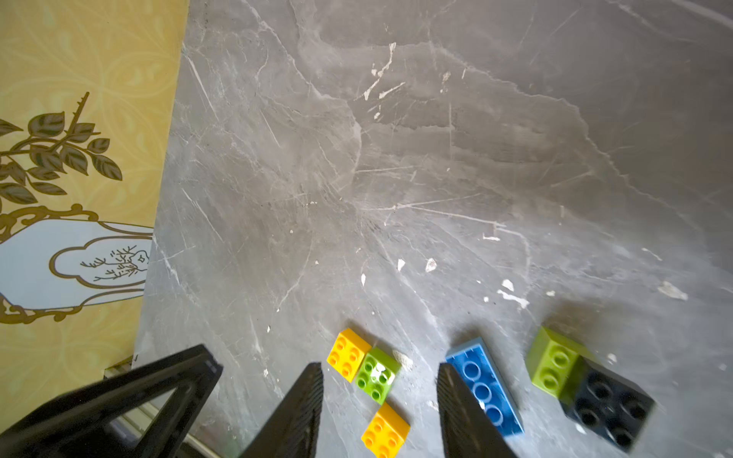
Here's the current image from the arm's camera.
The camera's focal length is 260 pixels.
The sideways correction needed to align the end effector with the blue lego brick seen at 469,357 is 3.0 inches to the right.
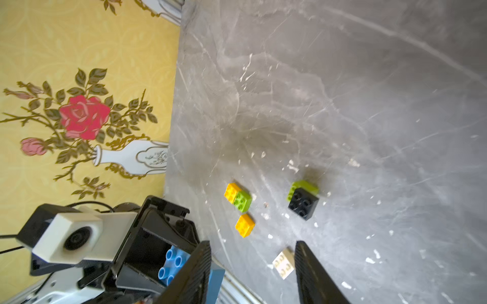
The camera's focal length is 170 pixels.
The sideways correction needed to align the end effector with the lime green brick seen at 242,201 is 0.6 inches to the left.
